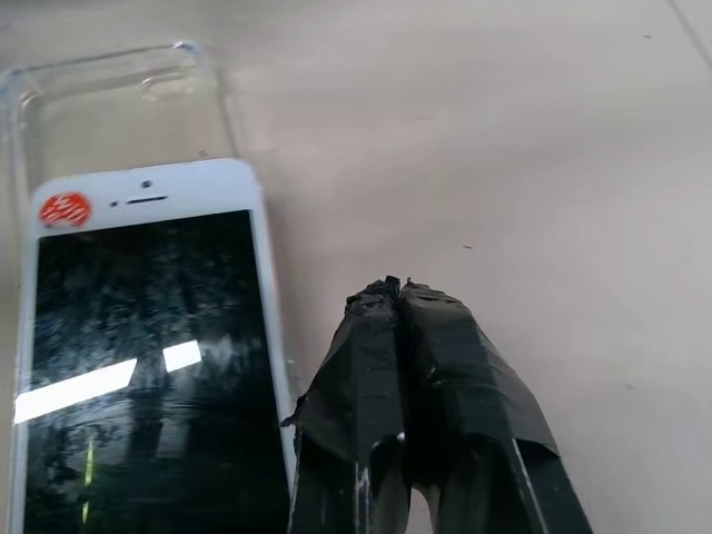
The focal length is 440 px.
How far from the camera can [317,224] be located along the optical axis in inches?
4.86

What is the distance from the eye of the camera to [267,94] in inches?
5.43

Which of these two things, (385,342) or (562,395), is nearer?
(385,342)

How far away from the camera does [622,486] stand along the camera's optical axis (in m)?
0.104

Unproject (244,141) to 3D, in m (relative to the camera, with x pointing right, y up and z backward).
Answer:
(-0.032, 0.037, -0.131)

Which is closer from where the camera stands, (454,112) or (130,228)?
(130,228)

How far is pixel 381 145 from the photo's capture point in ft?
0.441

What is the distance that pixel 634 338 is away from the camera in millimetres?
120

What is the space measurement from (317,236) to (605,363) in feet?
0.278

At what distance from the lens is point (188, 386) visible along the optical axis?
0.098 meters

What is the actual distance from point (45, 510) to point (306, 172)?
0.099 metres

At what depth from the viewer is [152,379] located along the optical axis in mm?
97

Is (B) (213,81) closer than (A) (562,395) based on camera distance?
No

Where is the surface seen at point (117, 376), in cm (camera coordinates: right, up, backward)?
(-5.2, -2.4, -9.7)

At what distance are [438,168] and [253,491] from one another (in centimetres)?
9.9

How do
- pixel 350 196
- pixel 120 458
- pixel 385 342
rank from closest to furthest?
1. pixel 385 342
2. pixel 120 458
3. pixel 350 196

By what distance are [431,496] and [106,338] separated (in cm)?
7.8

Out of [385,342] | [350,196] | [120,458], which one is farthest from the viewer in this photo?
[350,196]

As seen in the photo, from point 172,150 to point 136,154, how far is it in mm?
10

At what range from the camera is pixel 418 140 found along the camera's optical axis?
136 millimetres

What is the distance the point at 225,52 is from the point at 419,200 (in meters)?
0.080

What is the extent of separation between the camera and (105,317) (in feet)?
0.331

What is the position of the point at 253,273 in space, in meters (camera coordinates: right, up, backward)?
(-0.024, -0.002, -0.107)
